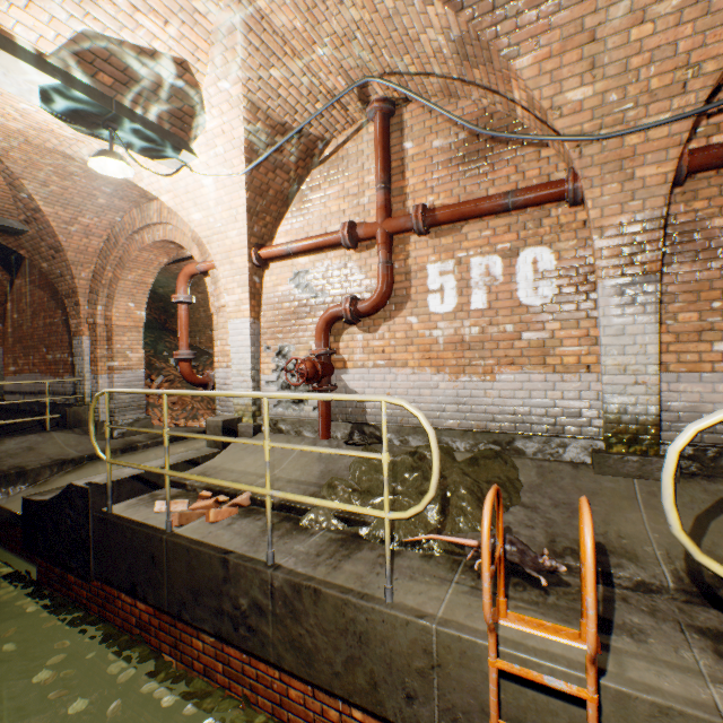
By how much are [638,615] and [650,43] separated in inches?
161

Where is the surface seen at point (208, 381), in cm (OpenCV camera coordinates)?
(-289, 37, 683)

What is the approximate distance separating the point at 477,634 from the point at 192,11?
5285mm

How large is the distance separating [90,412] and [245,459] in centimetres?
190

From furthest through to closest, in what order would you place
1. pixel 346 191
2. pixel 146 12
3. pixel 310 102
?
1. pixel 346 191
2. pixel 310 102
3. pixel 146 12

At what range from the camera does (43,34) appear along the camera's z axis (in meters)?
3.18

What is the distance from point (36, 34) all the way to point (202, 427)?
308 inches

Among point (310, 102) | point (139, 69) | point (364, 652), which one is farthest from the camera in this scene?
point (310, 102)

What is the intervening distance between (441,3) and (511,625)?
15.0 feet

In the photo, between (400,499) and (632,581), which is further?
(400,499)

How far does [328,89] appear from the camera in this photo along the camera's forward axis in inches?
169

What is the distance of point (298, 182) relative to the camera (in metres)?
5.38

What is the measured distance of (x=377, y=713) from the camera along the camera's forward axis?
228 centimetres

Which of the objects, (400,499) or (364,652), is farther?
(400,499)

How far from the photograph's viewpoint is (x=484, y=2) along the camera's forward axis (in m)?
2.93

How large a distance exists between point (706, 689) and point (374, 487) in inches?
103

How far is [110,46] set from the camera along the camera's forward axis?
11.1 feet

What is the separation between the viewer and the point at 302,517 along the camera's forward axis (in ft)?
11.6

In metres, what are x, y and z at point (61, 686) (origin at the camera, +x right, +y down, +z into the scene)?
(-3.67, 3.97, 4.42)

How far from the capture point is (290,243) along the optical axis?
17.3 feet

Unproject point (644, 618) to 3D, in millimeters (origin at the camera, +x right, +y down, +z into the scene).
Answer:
(1648, 1497, 2105)

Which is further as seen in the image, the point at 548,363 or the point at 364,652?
the point at 548,363

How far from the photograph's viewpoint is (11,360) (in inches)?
405
